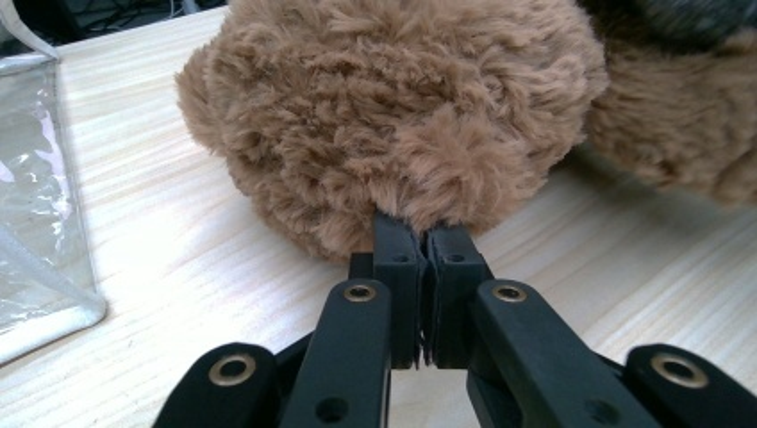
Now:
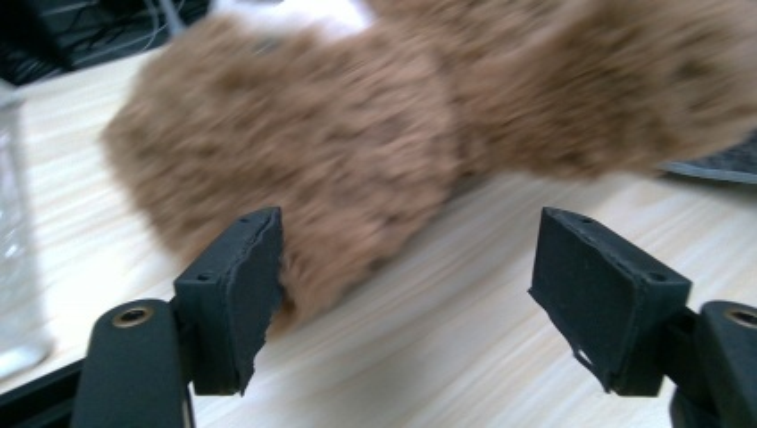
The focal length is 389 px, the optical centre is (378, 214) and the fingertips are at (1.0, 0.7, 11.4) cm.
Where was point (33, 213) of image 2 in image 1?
[78, 169]
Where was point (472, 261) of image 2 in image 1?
[555, 236]
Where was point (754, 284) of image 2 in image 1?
out of view
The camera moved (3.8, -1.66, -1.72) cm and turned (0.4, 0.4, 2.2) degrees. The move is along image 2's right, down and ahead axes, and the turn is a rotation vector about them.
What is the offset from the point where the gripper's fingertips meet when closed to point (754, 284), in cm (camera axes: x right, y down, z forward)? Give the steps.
Same point in image 1: out of view, so can't triangulate
Depth by eye ≈ 18.6 cm
Right of the camera = (x − centre x) × depth ÷ focal length = (754 − 378) × 18.6 ÷ 389 = 18.0 cm
Down from the camera = (y − centre y) × depth ÷ focal length = (284 − 214) × 18.6 ÷ 389 = 3.3 cm
From the fingertips = (right, down, depth) − fingertips = (18.0, 3.3, 18.6) − (1.0, 0.7, 11.4) = (17.0, 2.6, 7.2) cm
Between the fingers? no
